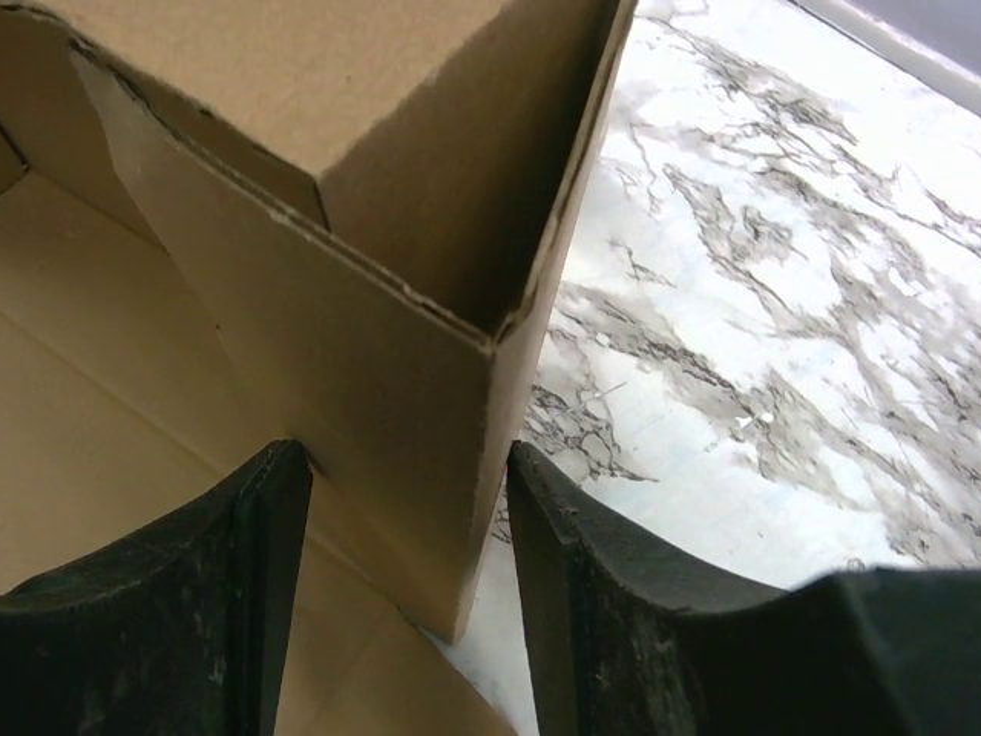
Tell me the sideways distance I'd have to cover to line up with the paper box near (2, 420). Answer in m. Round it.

Left by 0.15 m.

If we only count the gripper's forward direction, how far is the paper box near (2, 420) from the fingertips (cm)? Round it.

About 6 cm.

